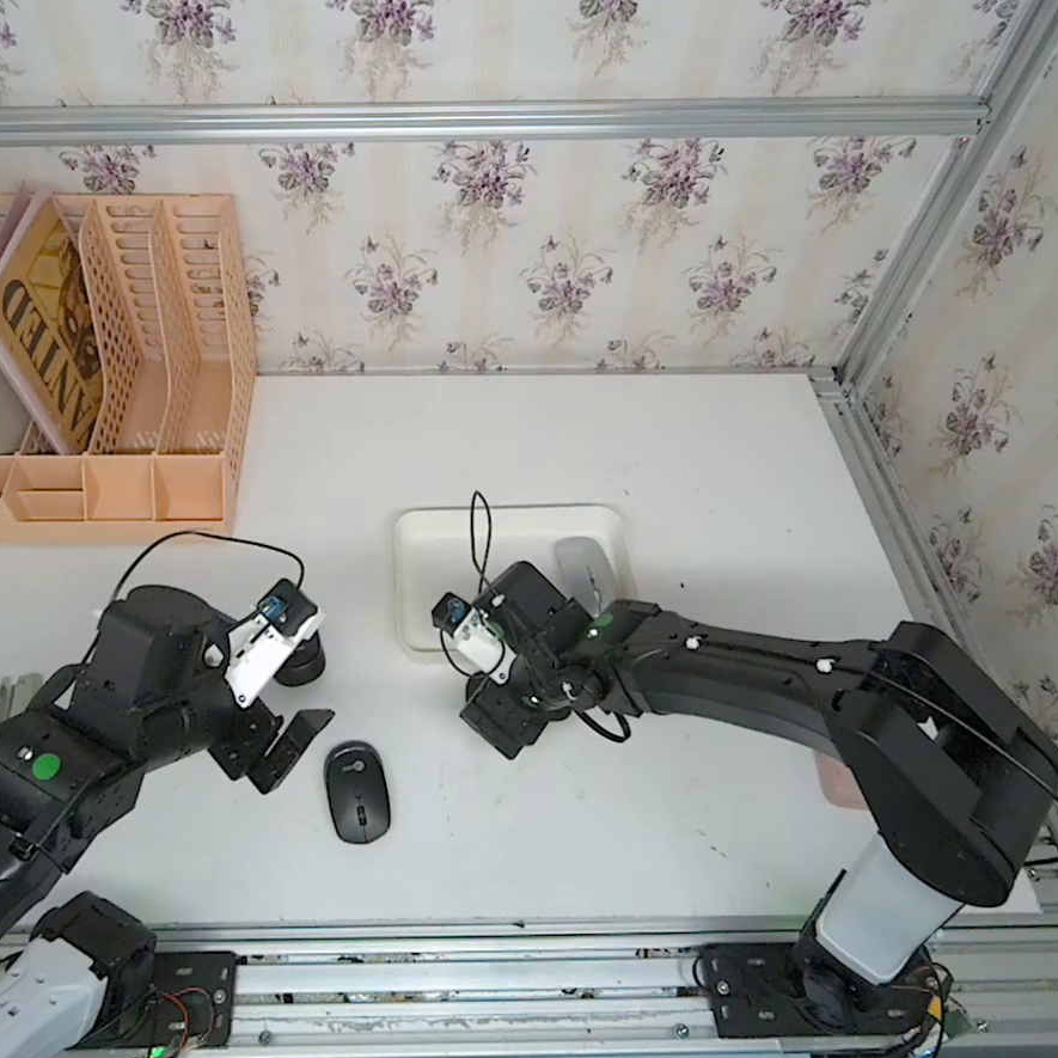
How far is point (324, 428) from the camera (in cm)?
117.2
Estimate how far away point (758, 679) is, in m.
0.541
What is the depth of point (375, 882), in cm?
83.9
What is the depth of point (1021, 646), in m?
0.954
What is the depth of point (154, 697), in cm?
55.7
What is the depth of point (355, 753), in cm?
85.5
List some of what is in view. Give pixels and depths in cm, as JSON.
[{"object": "black Lecoo scroll mouse", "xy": [356, 775], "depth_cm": 85.2}, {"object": "yellow cover book", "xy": [37, 310], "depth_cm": 96.6}, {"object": "peach desk file organizer", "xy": [85, 365], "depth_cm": 106.6}]
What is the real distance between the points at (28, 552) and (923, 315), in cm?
117.4
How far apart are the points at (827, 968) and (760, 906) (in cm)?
14.4
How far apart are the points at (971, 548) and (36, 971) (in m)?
1.061
